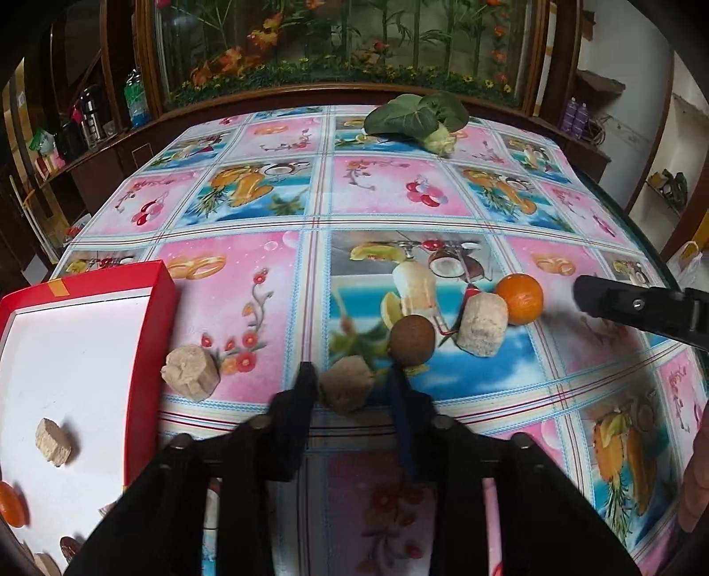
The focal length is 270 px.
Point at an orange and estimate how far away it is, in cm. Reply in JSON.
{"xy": [523, 294], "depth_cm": 13.1}
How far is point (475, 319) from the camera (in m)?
0.12
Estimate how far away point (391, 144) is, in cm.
32.1
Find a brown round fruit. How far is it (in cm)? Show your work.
Location: (412, 336)
Edges: (412, 315), (412, 366)
Size in pixels = 366 - 315 = 51 px
True size ≈ 2.4 cm
Distance from the camera = focal length · true size / size in pixels = 270 · 2.4 / 51 = 12.7 cm
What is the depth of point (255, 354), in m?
0.13
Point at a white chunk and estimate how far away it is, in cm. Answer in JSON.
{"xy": [190, 372], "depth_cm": 10.9}
